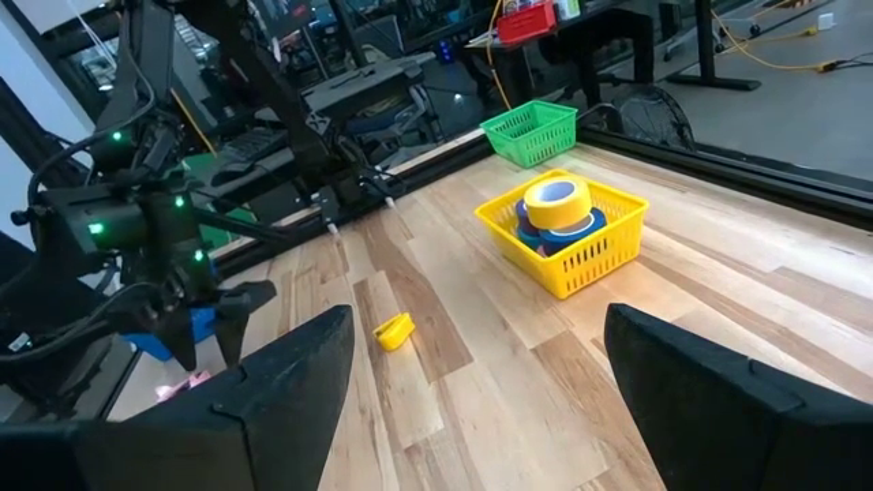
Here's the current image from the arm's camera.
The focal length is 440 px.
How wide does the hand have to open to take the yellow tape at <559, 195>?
0.058 m.
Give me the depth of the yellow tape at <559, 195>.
0.426 m.
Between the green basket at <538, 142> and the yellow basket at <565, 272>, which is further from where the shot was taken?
The green basket.
